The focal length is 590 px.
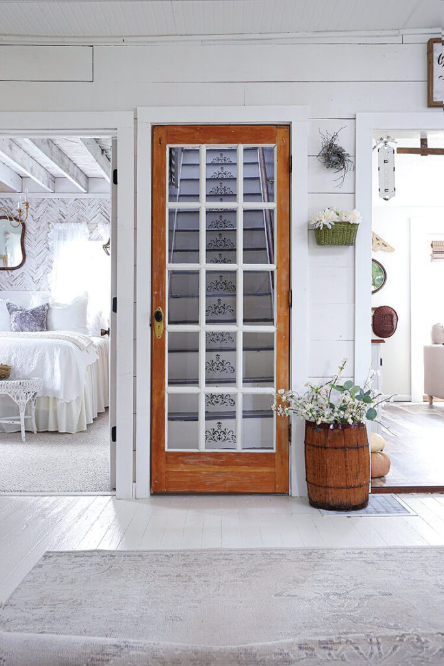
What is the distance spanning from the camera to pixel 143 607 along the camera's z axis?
199 centimetres

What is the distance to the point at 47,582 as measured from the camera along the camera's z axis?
223 centimetres

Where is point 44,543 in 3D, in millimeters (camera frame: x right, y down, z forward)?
(-811, 961, 2713)

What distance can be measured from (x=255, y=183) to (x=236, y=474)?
5.65 ft

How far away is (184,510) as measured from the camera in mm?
3252

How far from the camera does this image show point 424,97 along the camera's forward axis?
3465 mm

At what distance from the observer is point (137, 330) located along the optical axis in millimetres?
3488

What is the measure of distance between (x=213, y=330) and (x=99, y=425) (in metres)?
2.87

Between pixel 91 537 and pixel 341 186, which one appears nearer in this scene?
pixel 91 537

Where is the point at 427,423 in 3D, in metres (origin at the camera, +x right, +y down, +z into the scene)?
(2.16, 0.95, 6.24)

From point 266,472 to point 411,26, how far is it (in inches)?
106

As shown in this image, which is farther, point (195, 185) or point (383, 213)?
point (383, 213)

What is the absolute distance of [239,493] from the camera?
3.50 metres

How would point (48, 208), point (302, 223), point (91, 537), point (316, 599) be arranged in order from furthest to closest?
point (48, 208) > point (302, 223) > point (91, 537) > point (316, 599)

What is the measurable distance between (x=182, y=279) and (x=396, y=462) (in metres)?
2.14

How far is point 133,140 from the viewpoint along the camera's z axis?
3.48 m

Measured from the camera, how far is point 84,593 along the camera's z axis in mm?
2115

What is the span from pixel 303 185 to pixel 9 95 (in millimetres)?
1808

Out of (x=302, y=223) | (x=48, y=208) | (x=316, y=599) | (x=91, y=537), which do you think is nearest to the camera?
(x=316, y=599)

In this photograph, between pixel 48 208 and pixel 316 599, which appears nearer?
pixel 316 599

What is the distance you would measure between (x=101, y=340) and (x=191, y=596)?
5193 millimetres

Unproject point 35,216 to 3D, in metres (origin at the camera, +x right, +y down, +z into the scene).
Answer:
(-2.47, -1.54, 7.87)

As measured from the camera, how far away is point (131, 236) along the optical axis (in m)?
3.49
